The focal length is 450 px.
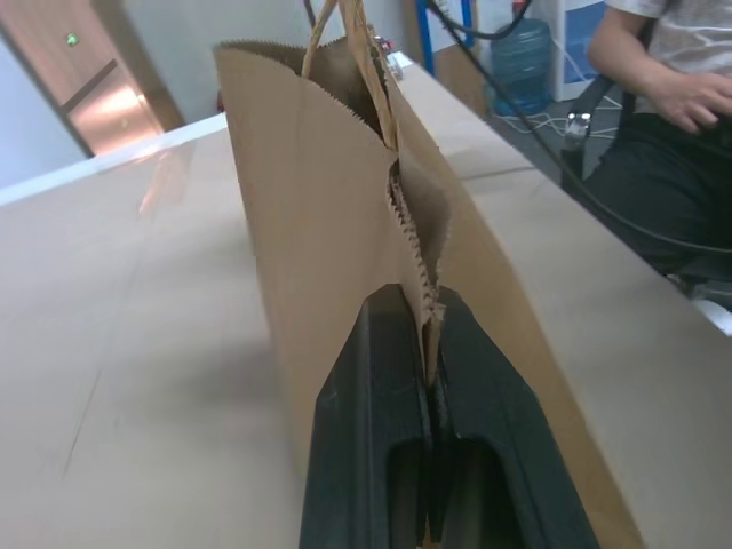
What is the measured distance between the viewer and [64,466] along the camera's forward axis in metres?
0.27

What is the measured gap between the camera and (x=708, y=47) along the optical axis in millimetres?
769

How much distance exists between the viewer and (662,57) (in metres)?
0.83

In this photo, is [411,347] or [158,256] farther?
[158,256]

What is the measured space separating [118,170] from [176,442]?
55.4 cm

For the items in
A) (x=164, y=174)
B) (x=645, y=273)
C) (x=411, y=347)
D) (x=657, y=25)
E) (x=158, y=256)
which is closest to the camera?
(x=411, y=347)

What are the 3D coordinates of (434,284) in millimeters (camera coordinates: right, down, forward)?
(11, 2, 74)

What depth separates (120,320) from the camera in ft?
1.21

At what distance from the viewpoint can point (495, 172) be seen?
0.38 metres

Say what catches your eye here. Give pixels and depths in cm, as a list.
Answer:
- seated person (675,127): 81.6 cm

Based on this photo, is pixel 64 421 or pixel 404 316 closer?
pixel 404 316

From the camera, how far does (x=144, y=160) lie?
67.3cm

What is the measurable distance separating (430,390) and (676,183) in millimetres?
942

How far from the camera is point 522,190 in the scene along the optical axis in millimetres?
354

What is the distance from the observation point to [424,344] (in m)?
0.07

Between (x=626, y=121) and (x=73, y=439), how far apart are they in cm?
99.4

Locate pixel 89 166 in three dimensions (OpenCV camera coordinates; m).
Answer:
(-0.455, -0.177, 0.738)
